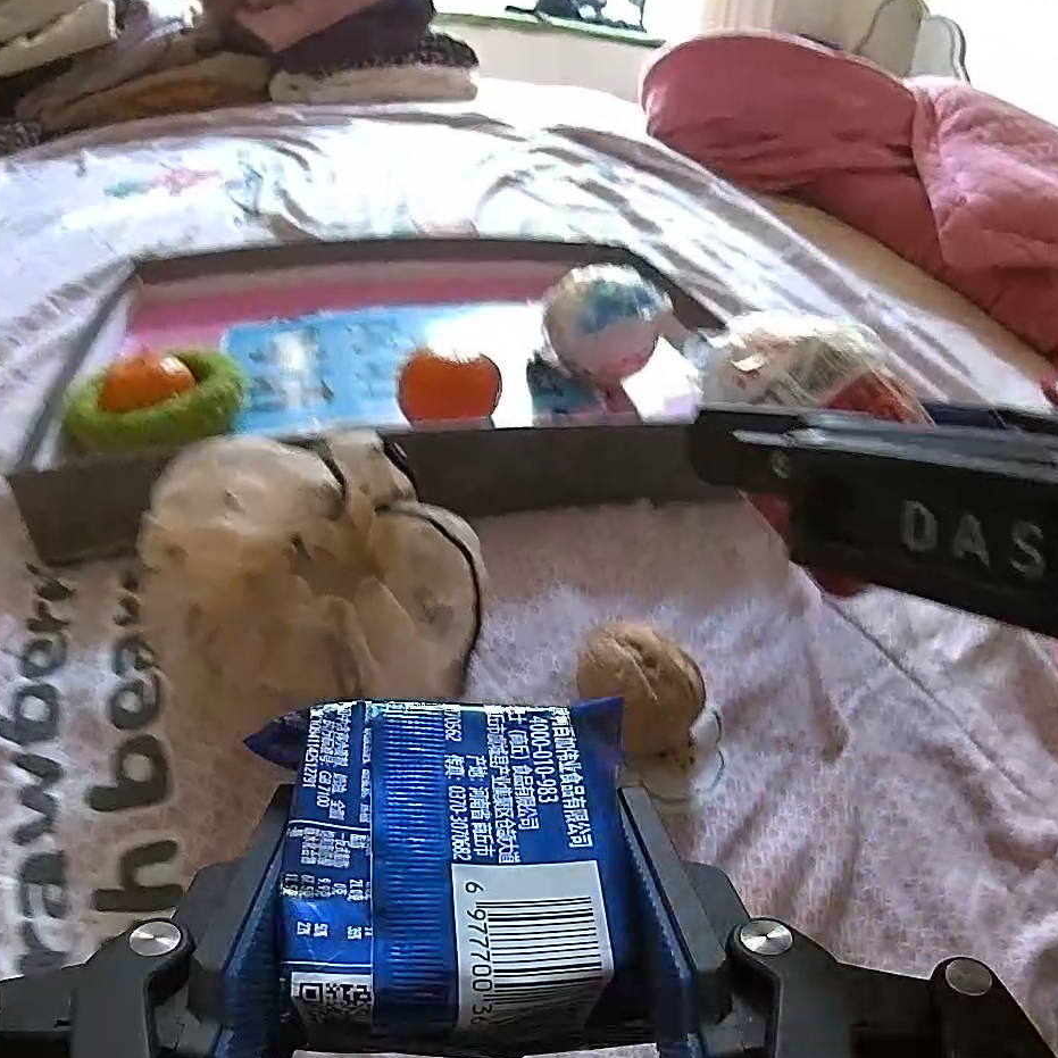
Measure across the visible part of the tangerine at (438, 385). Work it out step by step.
True span ≈ 3.9 cm
Edges: (397, 385), (501, 385)
Span in the image = 501 - 397 = 104 px
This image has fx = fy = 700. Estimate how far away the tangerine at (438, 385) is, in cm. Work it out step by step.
Depth = focal length · true span / span in the image = 700 · 3.9 / 104 = 26.2 cm
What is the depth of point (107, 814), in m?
0.15
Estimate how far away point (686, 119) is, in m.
0.74
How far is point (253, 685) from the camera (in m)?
0.16
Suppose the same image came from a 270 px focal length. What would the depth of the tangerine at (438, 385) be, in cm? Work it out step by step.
Depth = focal length · true span / span in the image = 270 · 3.9 / 104 = 10.1 cm
